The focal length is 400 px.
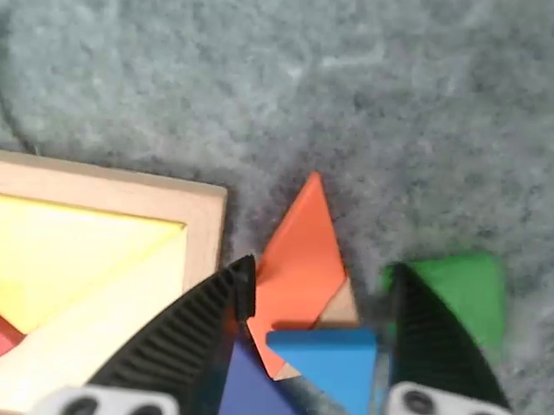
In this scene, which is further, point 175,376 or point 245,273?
point 245,273

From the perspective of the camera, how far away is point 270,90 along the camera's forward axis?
0.106m

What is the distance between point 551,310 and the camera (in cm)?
13.4

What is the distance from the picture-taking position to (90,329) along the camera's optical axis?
13.7cm

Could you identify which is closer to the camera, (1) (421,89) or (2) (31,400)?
(1) (421,89)

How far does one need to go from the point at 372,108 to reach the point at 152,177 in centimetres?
6.4

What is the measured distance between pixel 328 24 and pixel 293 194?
0.154 ft

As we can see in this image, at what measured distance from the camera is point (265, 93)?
0.349ft

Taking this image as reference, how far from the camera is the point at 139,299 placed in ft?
0.428

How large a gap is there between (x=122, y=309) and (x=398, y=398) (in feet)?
0.310

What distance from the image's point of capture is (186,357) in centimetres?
8.6

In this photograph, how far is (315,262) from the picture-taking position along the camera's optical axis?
0.394ft

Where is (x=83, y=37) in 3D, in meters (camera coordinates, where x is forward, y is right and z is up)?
(0.101, -0.050, 0.044)

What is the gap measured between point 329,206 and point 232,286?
3.7cm

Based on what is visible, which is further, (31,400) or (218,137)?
(31,400)

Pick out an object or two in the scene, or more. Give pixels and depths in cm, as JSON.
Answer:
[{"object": "orange triangle", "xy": [303, 259], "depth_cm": 12.0}]

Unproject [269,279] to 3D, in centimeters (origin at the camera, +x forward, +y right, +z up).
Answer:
(12.3, -0.2, -2.2)

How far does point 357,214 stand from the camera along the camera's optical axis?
121 millimetres
